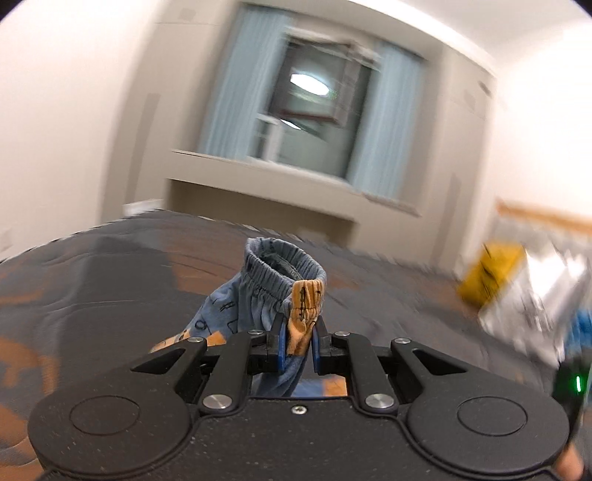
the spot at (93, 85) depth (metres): 1.136
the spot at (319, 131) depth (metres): 2.622
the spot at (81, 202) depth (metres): 1.458
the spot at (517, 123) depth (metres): 1.576
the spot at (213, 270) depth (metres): 0.688
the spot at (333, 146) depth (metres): 2.681
